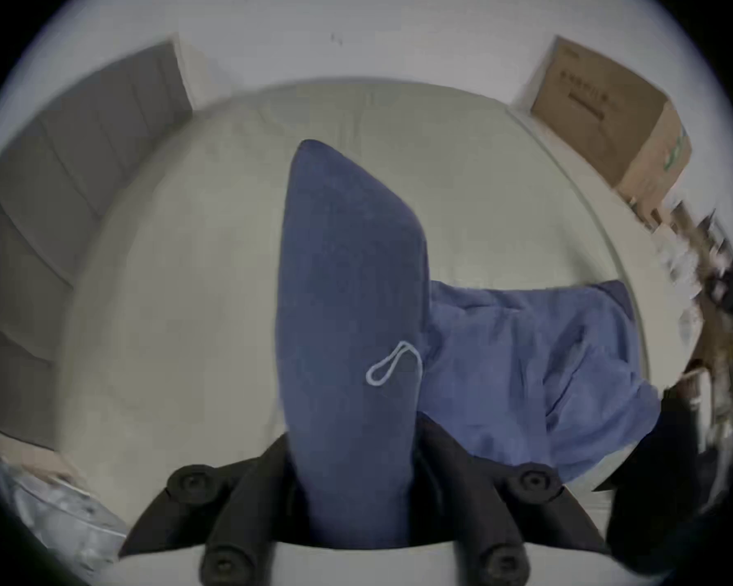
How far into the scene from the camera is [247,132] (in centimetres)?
41.3

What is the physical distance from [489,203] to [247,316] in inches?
13.03

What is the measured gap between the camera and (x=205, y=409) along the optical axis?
17.4cm

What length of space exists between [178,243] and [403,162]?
363 mm

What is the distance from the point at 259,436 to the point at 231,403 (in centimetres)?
4.1

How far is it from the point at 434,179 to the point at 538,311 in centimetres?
22.3

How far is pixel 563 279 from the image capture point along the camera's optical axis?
0.221m

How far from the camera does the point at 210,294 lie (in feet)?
0.749

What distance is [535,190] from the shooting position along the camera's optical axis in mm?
303

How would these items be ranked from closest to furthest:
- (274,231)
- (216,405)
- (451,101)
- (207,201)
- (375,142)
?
1. (216,405)
2. (274,231)
3. (207,201)
4. (375,142)
5. (451,101)

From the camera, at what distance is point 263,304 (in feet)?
0.723

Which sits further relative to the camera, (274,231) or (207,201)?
(207,201)

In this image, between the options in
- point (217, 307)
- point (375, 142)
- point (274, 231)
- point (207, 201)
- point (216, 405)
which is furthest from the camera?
point (375, 142)

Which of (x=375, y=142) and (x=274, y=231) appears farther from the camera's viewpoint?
(x=375, y=142)

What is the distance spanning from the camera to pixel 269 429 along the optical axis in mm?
168

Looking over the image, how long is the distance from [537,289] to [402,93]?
672 mm

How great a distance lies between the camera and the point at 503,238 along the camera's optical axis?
24.9 cm

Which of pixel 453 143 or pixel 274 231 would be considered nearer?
pixel 274 231

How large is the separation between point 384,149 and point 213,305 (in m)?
0.339

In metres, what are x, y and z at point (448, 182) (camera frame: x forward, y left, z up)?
(0.296, -0.118, 0.158)

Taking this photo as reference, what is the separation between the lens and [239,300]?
0.223m

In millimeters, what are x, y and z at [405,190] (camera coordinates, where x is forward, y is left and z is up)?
(286, -51, 135)

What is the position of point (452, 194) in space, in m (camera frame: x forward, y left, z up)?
(0.285, -0.117, 0.134)
